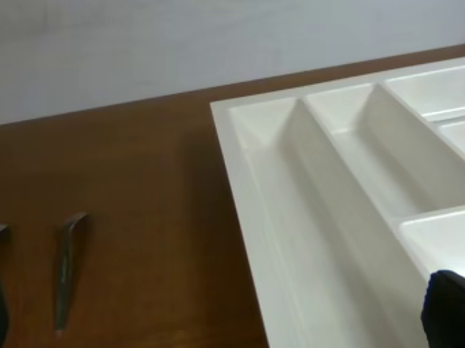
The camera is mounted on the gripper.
Say whether the white cutlery tray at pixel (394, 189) is left of the gripper. -> no
If we only count the gripper's forward direction, how far is the white cutlery tray from the fingertips? Measure in centimetres. -> 24.9
